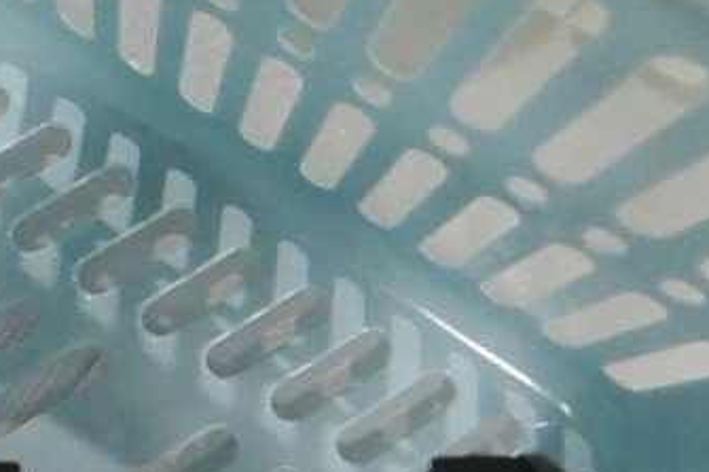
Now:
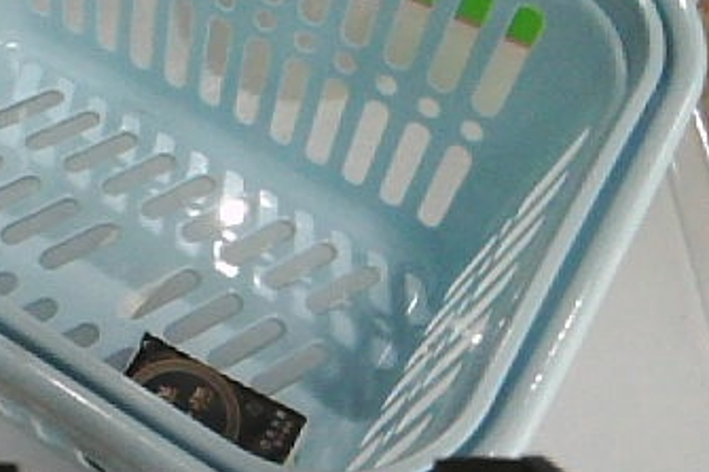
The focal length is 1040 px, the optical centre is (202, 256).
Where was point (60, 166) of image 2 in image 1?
[7, 238]
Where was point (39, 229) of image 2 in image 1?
out of view
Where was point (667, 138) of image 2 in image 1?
out of view
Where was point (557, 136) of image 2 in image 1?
out of view
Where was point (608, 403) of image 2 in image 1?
out of view
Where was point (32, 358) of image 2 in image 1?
out of view
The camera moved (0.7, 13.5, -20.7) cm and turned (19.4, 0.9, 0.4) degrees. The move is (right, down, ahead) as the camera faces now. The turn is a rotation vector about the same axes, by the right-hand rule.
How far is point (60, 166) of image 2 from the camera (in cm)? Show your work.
In image 1: (7, 238)
Lens distortion: small
Corrected for the turn = (7, 238) rotated by (-19.4, -0.9, -0.4) degrees = (-20, 604)
Shift in y = 604 - 166 = 438 px
Pixels from centre = 604 - 256 = 348 px
Depth = (focal length · move down - pixels from centre · move ahead) / shift = (1040 · 13.5 - 348 · (-20.7)) / 438 = (14040 - (-7203.6)) / 438 = 21243.6 / 438 = 48.5 cm
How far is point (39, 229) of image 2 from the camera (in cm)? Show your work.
In image 1: out of view, so can't triangulate
Estimated depth ≈ 46.9 cm
